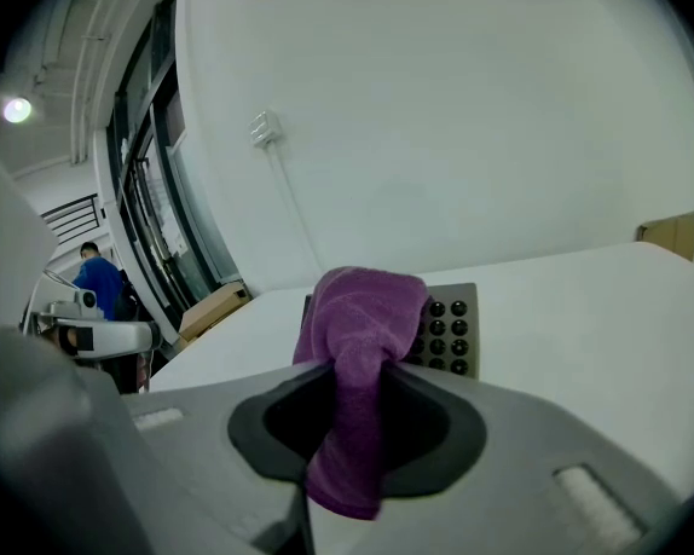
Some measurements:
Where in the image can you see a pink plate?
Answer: Pink plate not found.
